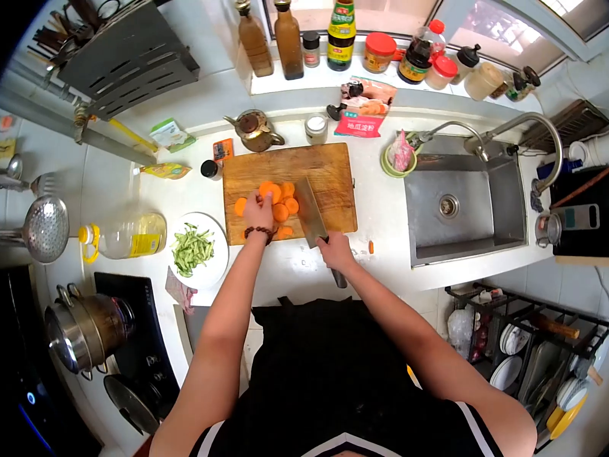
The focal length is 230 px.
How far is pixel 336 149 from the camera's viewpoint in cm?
67.2

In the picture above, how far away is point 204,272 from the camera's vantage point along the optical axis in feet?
2.317

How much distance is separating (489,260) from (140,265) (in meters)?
1.314

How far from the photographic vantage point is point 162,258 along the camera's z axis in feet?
2.344

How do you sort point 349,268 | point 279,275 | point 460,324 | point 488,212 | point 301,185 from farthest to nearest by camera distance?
point 460,324 → point 488,212 → point 279,275 → point 301,185 → point 349,268

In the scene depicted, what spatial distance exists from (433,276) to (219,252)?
2.287ft

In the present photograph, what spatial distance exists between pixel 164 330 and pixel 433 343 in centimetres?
89.5

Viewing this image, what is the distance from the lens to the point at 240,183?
0.686 m

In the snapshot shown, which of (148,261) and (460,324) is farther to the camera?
(460,324)

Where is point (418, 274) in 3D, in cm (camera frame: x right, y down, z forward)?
(35.9, 14.8, 67.3)

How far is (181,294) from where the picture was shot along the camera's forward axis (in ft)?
2.316

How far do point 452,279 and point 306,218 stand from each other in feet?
1.798

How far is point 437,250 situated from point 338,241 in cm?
66.7

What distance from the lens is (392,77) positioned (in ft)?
1.740

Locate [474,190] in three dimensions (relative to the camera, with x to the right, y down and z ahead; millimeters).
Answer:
(780, -176, 859)

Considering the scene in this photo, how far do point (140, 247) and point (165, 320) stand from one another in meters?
0.325

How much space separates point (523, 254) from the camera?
0.593 meters

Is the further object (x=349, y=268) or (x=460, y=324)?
(x=460, y=324)

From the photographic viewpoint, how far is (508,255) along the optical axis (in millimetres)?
622

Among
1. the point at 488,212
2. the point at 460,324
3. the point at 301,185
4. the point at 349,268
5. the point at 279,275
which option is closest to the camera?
the point at 349,268

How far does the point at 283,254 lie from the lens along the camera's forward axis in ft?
2.335

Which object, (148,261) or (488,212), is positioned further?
(488,212)

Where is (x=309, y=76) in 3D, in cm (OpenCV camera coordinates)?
(0.3, -41.2, 54.3)
